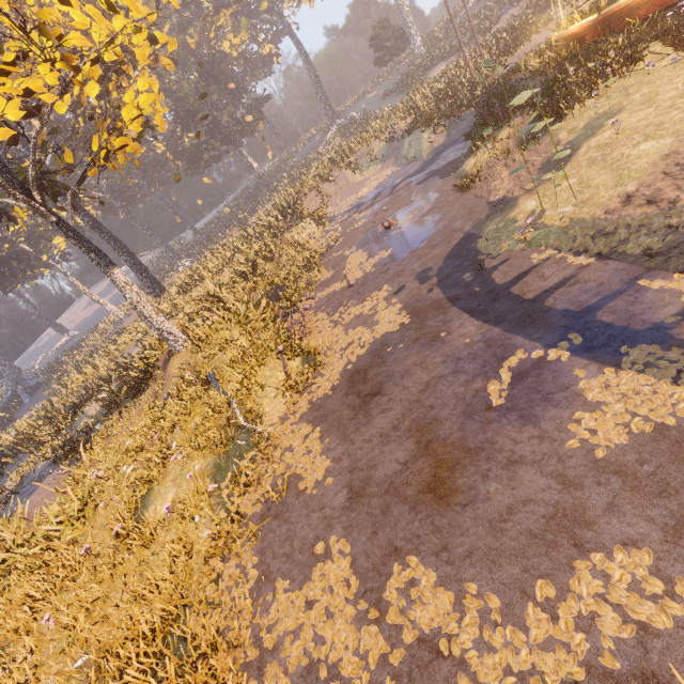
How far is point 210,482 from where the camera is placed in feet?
24.0

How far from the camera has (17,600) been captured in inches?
306

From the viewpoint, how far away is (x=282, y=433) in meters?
7.66

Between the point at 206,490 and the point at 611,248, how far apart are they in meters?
8.81

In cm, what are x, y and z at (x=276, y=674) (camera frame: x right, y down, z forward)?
(-78, 396, 407)

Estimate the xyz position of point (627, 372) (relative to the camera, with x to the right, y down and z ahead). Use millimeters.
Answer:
(3582, 382, 4285)

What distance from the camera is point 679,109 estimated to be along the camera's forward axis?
7078 millimetres

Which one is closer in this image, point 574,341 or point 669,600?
point 669,600

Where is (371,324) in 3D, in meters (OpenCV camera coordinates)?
(0.78, -0.47, 9.04)

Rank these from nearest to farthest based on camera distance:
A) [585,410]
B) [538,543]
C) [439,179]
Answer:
[538,543], [585,410], [439,179]

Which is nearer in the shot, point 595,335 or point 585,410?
point 585,410

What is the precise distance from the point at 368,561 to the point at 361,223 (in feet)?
51.3

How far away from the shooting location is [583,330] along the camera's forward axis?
5.12 metres

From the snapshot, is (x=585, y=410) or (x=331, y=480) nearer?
(x=585, y=410)

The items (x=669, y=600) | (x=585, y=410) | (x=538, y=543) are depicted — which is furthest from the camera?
(x=585, y=410)

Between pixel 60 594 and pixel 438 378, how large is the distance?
29.2 feet

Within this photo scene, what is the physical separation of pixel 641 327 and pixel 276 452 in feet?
21.6

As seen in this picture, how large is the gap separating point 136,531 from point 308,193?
24232mm

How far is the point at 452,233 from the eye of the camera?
1027 cm

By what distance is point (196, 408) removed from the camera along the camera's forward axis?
935cm

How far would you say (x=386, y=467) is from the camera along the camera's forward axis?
5359mm

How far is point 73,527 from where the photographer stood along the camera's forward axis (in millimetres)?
8633

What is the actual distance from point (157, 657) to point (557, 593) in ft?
17.5
